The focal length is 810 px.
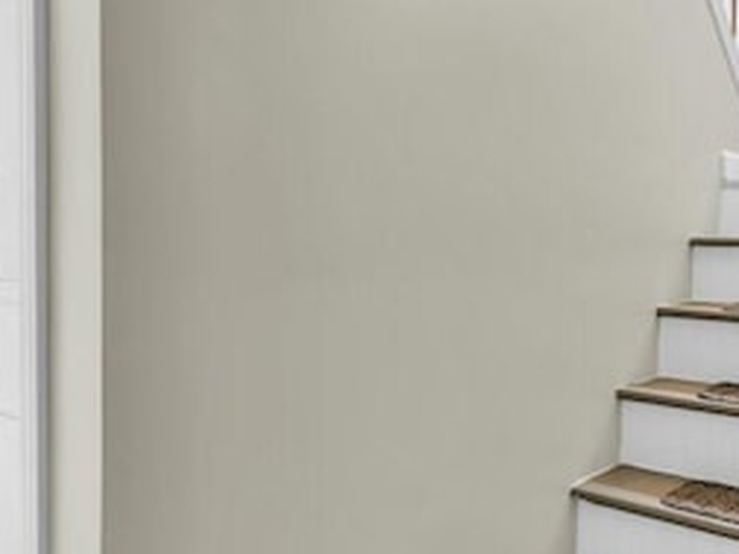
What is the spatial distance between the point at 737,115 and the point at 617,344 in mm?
1134

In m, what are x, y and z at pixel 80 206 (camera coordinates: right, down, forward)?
(-0.35, -0.09, 0.94)

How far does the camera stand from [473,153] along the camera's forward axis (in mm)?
1435

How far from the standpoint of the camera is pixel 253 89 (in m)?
1.06

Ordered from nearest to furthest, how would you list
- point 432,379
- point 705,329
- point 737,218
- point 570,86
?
point 432,379, point 570,86, point 705,329, point 737,218

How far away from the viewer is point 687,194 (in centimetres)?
225

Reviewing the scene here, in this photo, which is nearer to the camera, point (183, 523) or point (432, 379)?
point (183, 523)

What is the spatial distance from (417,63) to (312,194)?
12.8 inches

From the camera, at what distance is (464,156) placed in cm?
142

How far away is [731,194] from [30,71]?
2077 millimetres

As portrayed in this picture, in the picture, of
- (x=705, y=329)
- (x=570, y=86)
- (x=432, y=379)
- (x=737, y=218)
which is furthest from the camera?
(x=737, y=218)

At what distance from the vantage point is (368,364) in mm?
1249

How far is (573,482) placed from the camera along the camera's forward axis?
1.74 meters

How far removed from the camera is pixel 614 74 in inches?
73.9

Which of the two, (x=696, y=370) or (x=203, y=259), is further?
(x=696, y=370)

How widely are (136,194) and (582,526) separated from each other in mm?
1230

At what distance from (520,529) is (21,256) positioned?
1.05m

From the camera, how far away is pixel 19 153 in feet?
3.55

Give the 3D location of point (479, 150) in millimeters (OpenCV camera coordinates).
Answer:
(189, -226, 1449)

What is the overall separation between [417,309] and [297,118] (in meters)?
0.39

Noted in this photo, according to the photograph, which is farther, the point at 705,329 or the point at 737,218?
the point at 737,218

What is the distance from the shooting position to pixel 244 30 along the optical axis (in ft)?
3.42

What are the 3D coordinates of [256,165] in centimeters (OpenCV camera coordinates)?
(-15, -15, 107)
